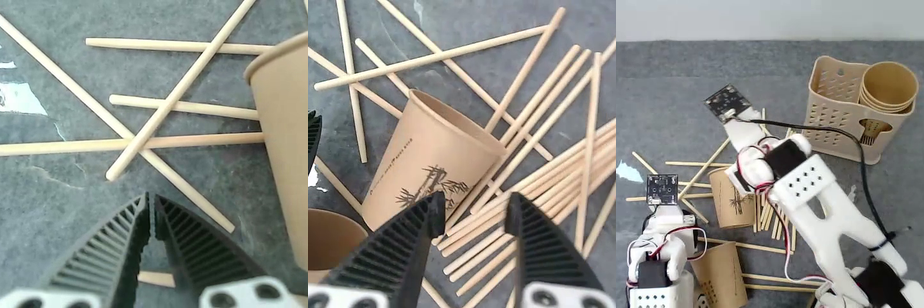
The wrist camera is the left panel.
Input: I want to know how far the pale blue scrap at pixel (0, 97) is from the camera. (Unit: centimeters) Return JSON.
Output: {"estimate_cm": 17.5}
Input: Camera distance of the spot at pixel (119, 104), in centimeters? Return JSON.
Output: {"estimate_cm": 16.9}
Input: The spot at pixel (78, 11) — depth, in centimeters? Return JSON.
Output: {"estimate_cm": 18.8}
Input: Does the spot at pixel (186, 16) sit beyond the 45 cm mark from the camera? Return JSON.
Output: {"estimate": false}
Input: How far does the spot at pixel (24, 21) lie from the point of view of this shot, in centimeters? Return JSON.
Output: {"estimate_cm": 18.8}
